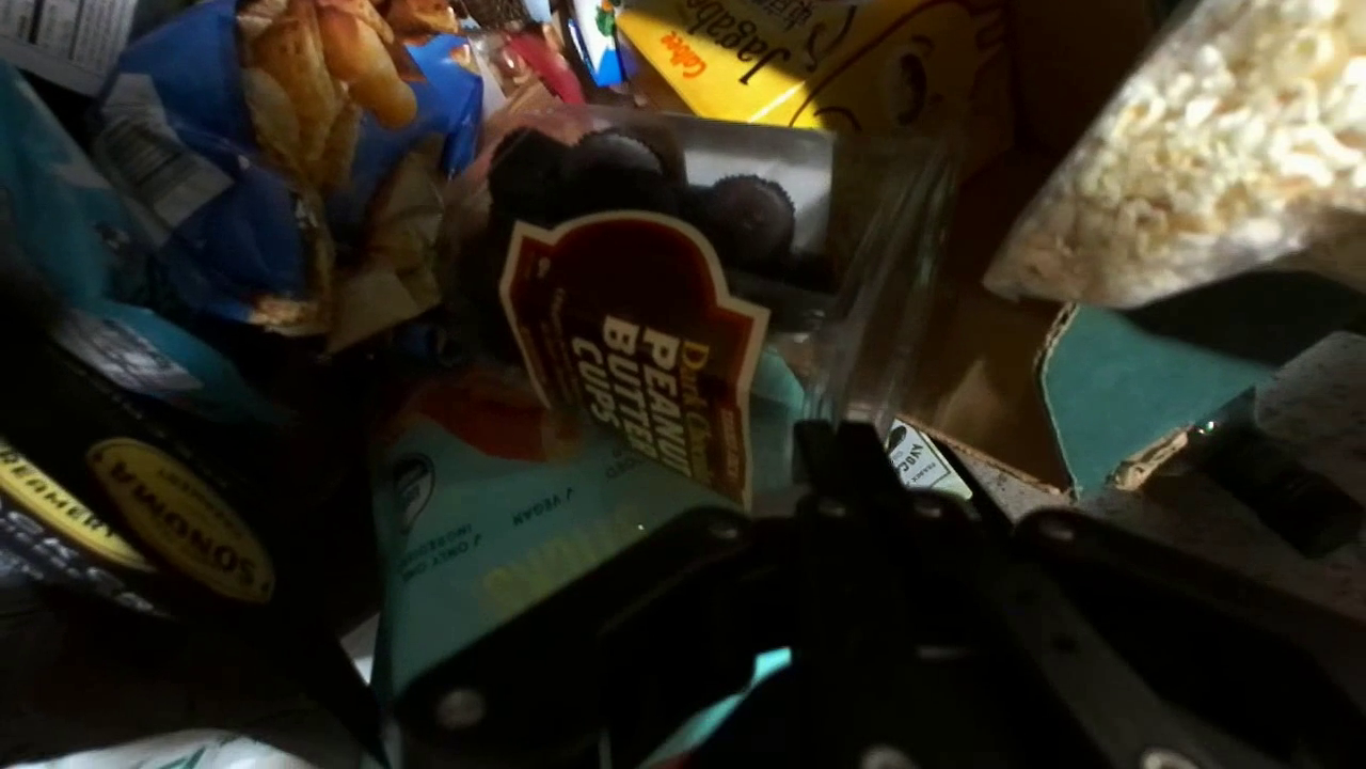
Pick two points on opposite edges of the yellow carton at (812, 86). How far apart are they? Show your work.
Actual span ≈ 15.2 cm
Edge pixels: (634, 86), (1007, 86)
Span in the image = 1007 - 634 = 373 px
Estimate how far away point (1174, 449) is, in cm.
23.3
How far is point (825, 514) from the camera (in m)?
0.125
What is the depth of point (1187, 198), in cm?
12.2
